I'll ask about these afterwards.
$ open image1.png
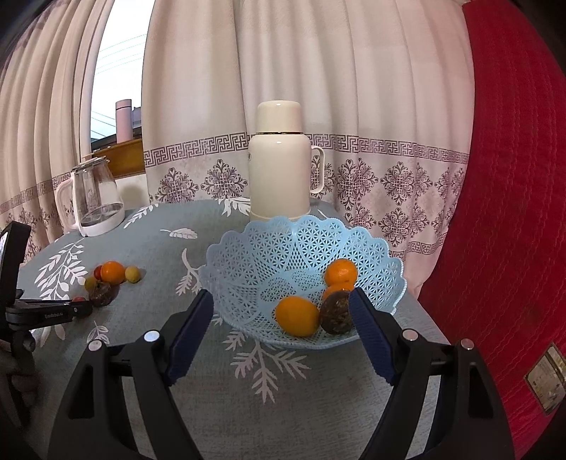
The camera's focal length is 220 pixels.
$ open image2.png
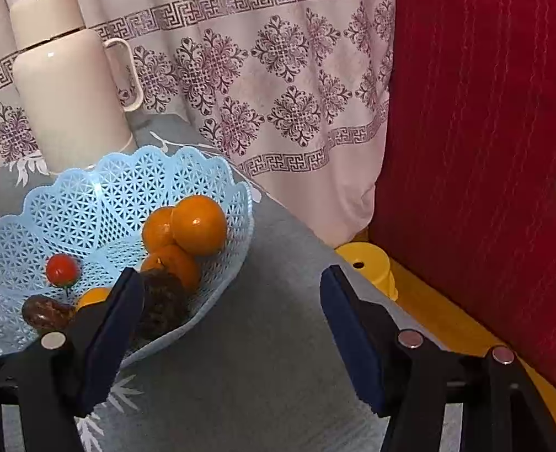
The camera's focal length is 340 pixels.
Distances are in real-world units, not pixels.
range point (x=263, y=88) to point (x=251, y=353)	651mm
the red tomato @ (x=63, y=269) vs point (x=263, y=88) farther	point (x=263, y=88)
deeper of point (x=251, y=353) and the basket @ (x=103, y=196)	the basket @ (x=103, y=196)
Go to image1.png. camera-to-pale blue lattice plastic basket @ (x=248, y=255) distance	285mm
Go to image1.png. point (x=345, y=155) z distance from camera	566mm
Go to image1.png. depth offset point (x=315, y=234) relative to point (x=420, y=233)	-458mm
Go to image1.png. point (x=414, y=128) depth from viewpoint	567mm
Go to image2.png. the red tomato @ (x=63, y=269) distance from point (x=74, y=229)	55mm
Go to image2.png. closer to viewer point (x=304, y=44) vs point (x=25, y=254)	point (x=25, y=254)
